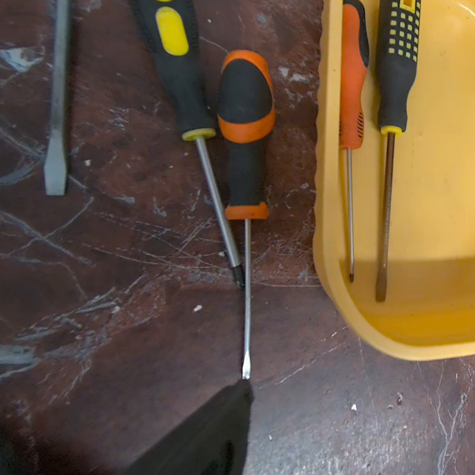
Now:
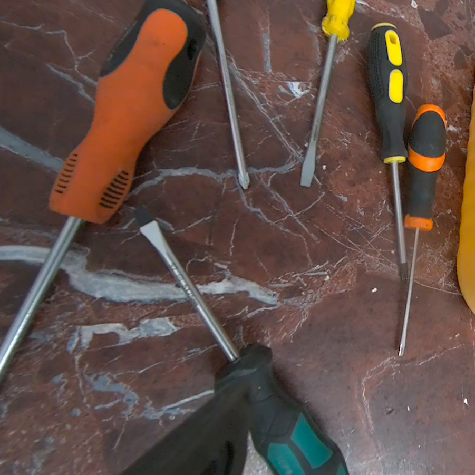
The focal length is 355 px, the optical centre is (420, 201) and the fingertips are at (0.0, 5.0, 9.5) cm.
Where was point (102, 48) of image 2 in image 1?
out of view
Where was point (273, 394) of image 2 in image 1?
out of view
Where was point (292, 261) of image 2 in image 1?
[51, 299]
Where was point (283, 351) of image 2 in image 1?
[56, 419]
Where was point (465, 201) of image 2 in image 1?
[317, 170]
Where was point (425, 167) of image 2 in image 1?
[237, 137]
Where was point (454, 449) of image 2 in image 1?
[343, 466]
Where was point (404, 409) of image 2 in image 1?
[263, 440]
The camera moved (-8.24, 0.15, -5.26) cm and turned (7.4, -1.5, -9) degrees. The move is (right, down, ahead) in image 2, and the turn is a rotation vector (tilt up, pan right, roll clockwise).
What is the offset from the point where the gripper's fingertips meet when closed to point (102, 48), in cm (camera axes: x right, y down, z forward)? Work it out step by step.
Same point in image 1: out of view, so can't triangulate
Depth by eye ≈ 16.8 cm
Right of the camera ≈ -15.1 cm
Down from the camera ≈ -6.8 cm
From the fingertips = (right, down, depth) - fingertips = (-15.1, -6.8, 16.8) - (0.0, 5.0, 9.5) = (-15.1, -11.8, 7.3) cm
Between the fingers? no
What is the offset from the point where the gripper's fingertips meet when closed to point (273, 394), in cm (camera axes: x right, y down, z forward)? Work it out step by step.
Same point in image 1: out of view, so can't triangulate
Depth by eye ≈ 16.3 cm
Right of the camera ≈ -6.7 cm
Down from the camera ≈ 8.3 cm
From the fingertips = (right, down, depth) - fingertips = (-6.7, 8.3, 16.3) - (0.0, 5.0, 9.5) = (-6.7, 3.3, 6.8) cm
Between the fingers? no
